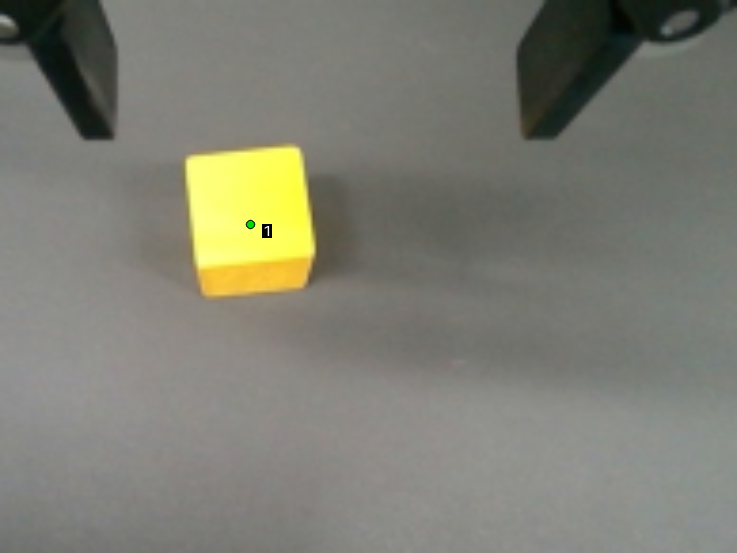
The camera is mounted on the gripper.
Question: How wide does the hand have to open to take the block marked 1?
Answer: 2.0 in.

